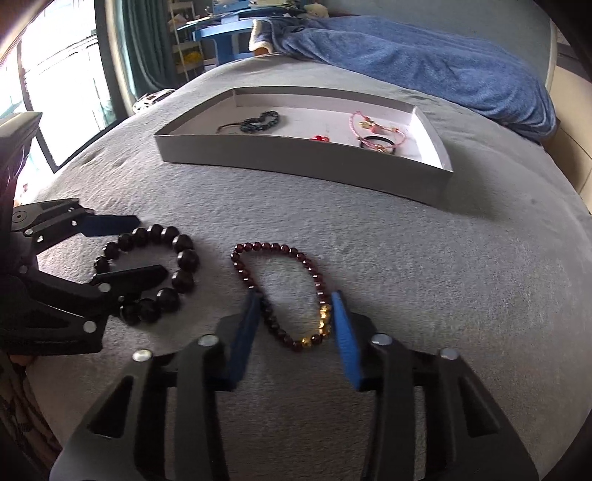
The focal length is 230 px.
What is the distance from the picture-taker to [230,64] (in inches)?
22.46

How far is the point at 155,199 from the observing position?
0.182m

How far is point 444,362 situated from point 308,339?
0.214 ft

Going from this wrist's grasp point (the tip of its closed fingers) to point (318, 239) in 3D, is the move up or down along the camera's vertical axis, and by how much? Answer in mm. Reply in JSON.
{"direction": "up", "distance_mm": 38}

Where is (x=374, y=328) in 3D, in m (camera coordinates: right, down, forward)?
(0.033, 0.034, 0.083)

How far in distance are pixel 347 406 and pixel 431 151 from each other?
0.239 metres

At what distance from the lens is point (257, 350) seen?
0.333 feet

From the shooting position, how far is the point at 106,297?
0.089 m

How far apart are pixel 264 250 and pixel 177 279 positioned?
2.23 inches

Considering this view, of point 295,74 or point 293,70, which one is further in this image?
point 293,70

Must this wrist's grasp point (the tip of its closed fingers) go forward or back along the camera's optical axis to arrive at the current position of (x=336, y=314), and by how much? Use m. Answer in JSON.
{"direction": "back", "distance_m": 0.027}

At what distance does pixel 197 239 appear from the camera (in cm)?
14.9

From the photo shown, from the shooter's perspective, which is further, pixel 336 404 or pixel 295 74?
pixel 295 74

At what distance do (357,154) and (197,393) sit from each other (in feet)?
0.563

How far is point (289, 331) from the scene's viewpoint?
109 mm

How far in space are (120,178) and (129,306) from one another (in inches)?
7.73

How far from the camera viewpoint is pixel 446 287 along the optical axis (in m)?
0.121

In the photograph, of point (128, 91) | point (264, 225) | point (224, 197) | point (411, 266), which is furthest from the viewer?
point (128, 91)

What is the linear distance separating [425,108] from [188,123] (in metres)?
0.475

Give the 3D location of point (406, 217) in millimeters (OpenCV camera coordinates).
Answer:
(88, -19, 161)

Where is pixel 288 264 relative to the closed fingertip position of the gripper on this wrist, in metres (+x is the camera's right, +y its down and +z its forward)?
(-0.004, -0.023, 0.007)

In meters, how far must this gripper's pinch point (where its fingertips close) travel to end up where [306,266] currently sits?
0.024

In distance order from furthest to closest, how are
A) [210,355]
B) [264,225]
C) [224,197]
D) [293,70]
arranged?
1. [293,70]
2. [224,197]
3. [264,225]
4. [210,355]

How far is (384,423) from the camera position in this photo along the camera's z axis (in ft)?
0.131

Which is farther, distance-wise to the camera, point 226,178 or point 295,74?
point 295,74

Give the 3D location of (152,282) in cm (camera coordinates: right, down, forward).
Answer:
(-8.8, 2.5, 12.2)

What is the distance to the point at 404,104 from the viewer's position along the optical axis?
256 millimetres
